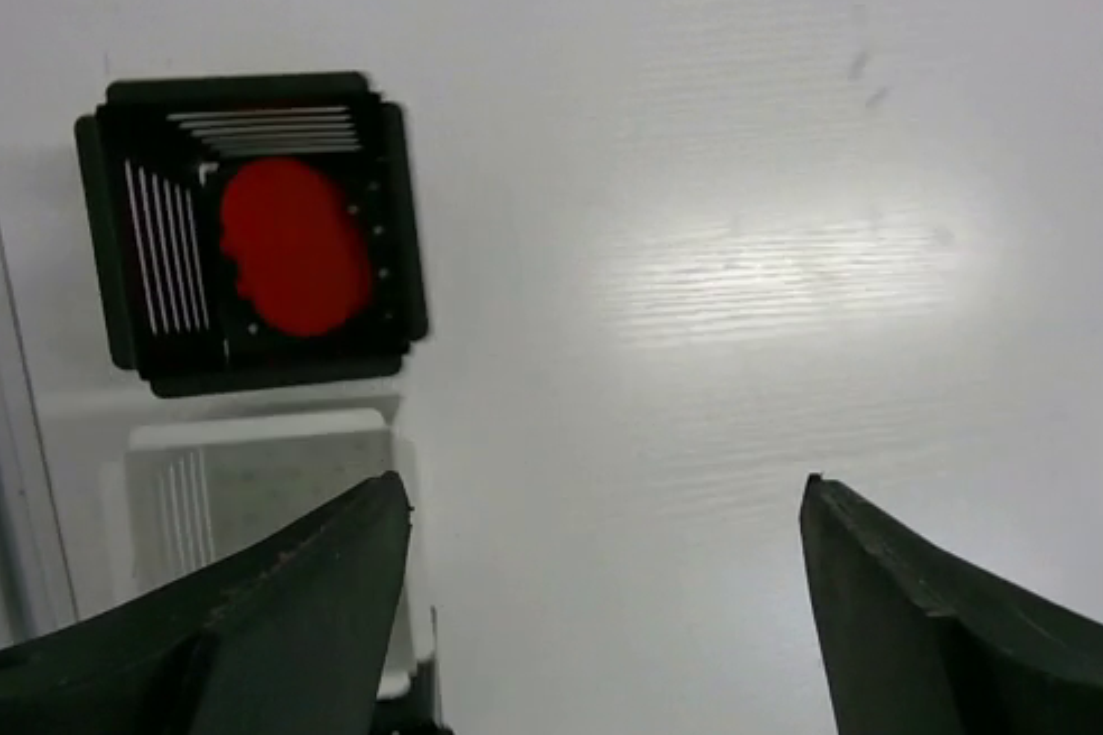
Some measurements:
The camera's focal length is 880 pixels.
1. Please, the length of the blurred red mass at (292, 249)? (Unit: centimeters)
6.1 cm, roughly.
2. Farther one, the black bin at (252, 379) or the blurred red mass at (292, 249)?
The blurred red mass, I'd say.
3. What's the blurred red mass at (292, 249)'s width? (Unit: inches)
I'd estimate 1.7 in.
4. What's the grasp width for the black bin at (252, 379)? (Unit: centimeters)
About 8.4 cm.
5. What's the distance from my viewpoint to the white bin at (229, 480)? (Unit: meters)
About 0.259 m from the camera.
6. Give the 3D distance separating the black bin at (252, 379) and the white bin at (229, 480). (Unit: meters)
I'd say 0.033 m.
